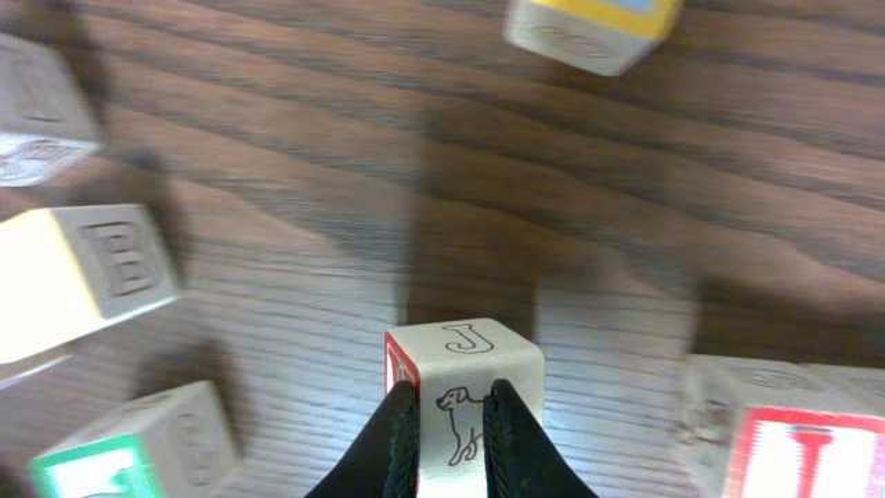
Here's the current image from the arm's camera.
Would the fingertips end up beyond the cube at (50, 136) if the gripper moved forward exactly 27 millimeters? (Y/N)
N.
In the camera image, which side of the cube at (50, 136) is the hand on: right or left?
Right.
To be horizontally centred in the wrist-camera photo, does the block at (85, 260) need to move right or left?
Right.
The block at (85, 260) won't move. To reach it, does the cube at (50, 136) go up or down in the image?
Down.
